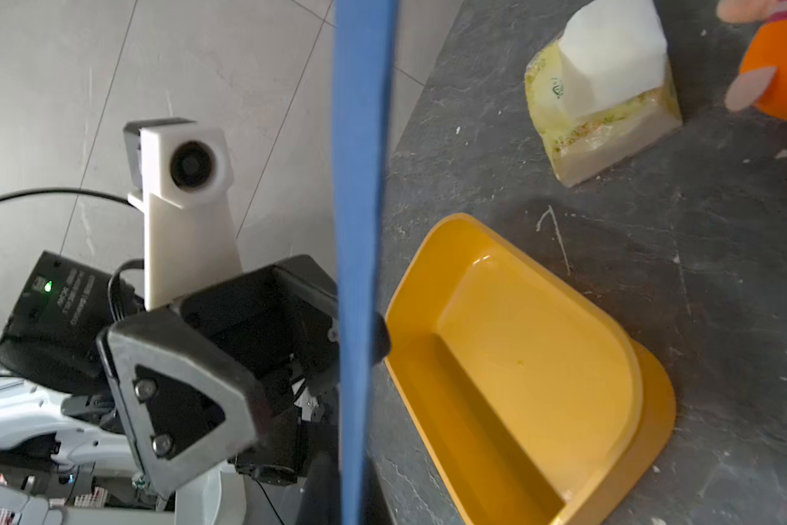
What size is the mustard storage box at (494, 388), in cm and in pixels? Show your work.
Physical span ≈ 24.9 cm
Edge pixels: (390, 304), (627, 495)
Span in the image = sqrt((627 - 390)^2 + (495 - 304)^2) = 304 px
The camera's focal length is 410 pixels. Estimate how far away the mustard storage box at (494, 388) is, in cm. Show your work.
Depth = focal length * physical span / span in the image = 410 * 24.9 / 304 = 33.6 cm
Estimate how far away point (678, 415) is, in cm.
25.4
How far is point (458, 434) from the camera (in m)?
0.356
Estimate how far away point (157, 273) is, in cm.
18.4
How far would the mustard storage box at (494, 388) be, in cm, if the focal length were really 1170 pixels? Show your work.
Depth = focal length * physical span / span in the image = 1170 * 24.9 / 304 = 95.8 cm
